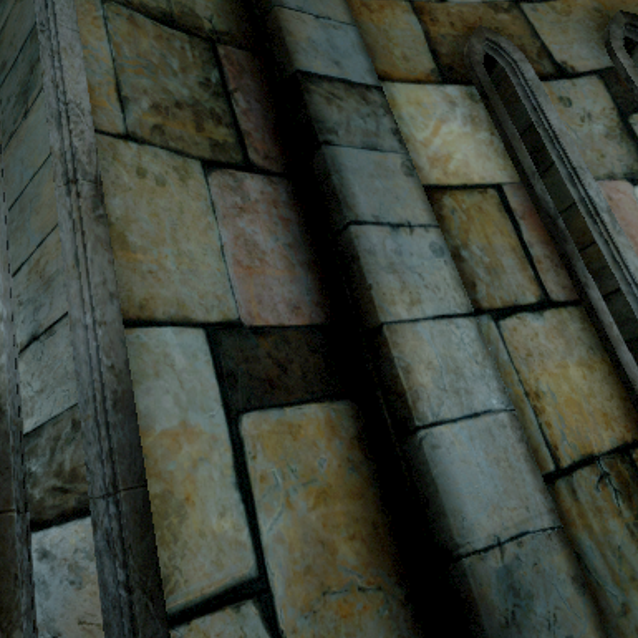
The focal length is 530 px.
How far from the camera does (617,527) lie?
2.20 m

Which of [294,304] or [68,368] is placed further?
[294,304]

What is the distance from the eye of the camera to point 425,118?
106 inches

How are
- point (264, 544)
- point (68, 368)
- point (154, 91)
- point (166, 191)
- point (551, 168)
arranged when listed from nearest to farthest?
point (68, 368) → point (264, 544) → point (166, 191) → point (154, 91) → point (551, 168)

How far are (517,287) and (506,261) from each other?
5.1 inches

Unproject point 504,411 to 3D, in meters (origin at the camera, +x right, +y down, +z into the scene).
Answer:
(0.62, 0.31, 1.98)

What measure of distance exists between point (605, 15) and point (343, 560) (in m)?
3.49

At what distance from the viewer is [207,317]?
152cm

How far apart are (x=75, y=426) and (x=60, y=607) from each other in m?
0.39

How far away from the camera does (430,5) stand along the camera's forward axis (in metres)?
3.06

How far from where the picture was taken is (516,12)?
326 cm

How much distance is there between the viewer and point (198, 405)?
138cm

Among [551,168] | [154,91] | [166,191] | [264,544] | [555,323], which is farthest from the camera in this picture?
[551,168]

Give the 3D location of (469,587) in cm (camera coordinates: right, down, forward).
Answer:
(40, 75, 163)

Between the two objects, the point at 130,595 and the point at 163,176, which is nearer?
the point at 130,595

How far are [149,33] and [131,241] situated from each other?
94cm

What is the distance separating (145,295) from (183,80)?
37.5 inches

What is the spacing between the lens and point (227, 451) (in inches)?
54.9

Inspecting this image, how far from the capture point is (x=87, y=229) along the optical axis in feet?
4.19

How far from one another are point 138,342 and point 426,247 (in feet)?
4.01

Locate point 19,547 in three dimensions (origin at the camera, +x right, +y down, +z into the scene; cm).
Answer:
(-55, 42, 93)

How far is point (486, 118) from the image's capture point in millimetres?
2861
